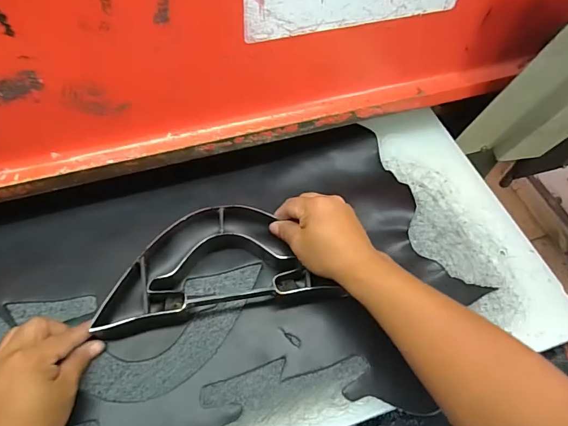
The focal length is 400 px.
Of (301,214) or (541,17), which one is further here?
(541,17)

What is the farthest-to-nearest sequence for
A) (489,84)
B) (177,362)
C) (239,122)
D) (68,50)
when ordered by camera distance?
(489,84), (239,122), (177,362), (68,50)

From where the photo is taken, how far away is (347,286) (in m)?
0.372

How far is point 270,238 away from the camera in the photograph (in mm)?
452

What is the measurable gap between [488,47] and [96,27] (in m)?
0.460

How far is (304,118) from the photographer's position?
0.489 meters

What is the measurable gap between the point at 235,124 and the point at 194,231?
0.441ft

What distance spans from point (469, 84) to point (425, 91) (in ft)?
0.212

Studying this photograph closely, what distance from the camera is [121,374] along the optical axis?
0.383 meters

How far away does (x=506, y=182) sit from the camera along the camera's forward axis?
820mm

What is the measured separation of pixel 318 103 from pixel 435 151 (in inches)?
7.70

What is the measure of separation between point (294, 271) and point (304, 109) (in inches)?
7.95

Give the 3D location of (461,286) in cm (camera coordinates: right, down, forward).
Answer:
(20.3, 8.4, 45.9)

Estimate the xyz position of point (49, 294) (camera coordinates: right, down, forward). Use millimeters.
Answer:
(-250, 87, 422)

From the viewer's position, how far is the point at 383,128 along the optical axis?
0.585 meters

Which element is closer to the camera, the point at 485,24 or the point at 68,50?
the point at 68,50

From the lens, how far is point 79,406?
362 millimetres

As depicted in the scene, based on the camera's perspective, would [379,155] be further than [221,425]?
Yes

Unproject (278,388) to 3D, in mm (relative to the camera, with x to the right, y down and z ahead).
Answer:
(-5, 171, 387)

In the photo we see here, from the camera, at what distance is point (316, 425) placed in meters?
0.372

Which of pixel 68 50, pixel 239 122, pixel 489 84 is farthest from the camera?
pixel 489 84

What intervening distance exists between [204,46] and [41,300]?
0.312 meters

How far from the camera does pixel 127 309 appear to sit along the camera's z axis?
0.400m
